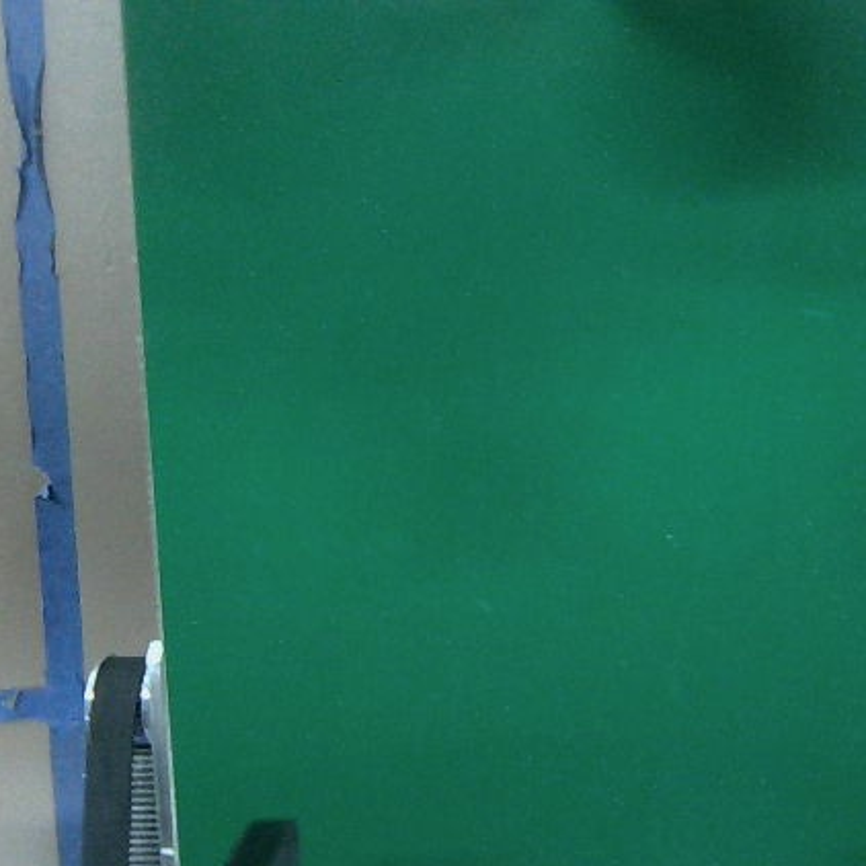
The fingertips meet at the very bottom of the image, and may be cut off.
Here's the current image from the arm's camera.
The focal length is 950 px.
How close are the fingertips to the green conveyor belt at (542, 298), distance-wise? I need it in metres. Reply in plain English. 0.095 m away.
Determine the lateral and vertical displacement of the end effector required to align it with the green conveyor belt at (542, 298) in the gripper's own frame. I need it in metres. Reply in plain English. The gripper should go 0.006 m to the left and 0.091 m up.
